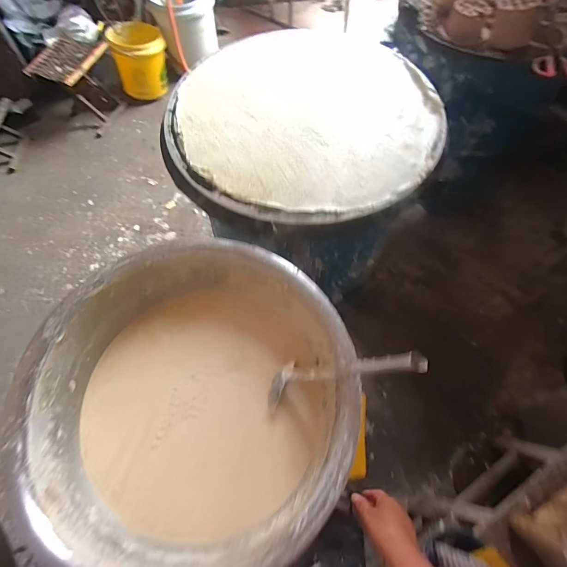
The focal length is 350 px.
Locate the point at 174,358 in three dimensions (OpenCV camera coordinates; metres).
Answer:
(-0.222, 0.153, 0.715)

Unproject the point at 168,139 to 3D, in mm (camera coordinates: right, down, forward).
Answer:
(-254, -318, 778)

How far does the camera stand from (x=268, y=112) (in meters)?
0.794

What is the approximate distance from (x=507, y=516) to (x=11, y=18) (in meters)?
2.621

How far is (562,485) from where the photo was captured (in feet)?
2.499

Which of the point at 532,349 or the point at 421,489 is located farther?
the point at 532,349

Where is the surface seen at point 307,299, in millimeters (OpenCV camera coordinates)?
(44, 30, 650)

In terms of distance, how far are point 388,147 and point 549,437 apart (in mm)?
985

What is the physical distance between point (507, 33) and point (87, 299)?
1.232 m

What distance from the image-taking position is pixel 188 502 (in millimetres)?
611

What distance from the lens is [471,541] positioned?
0.728 meters

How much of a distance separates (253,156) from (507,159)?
4.695 ft

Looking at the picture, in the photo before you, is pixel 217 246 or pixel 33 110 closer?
pixel 217 246

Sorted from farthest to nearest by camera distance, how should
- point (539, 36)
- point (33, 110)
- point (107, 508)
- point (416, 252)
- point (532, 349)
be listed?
point (33, 110), point (416, 252), point (532, 349), point (539, 36), point (107, 508)

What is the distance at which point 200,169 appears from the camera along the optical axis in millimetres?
736

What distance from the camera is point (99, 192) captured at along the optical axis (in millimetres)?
1633

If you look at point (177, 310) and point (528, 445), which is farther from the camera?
point (528, 445)

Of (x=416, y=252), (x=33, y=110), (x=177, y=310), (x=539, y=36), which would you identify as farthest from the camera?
(x=33, y=110)

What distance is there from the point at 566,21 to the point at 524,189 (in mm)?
786

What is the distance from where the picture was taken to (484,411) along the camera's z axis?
1.270 meters

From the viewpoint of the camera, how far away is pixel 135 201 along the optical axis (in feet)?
5.272

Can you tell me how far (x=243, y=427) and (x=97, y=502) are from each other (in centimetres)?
26.9

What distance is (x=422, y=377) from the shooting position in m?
1.237
